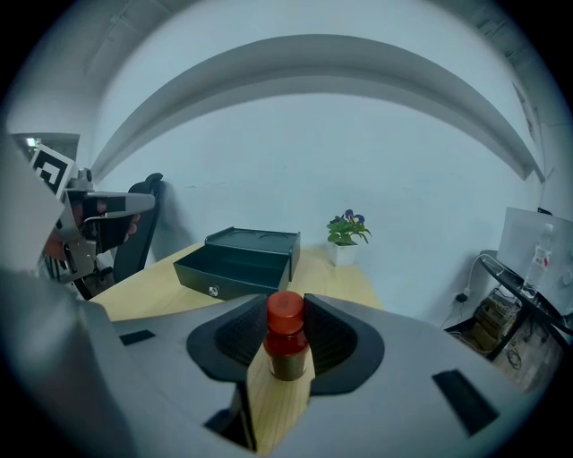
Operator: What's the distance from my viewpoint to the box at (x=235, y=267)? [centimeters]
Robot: Around 33.9 centimeters.
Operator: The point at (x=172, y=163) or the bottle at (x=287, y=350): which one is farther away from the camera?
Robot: The point at (x=172, y=163).
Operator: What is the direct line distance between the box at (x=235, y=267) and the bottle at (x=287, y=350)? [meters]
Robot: Around 0.275 meters.
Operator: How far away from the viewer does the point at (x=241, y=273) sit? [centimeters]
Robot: Around 32.2 centimeters.
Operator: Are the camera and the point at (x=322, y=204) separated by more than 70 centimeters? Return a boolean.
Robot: False
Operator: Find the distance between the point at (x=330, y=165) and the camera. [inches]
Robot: Around 17.1 inches.
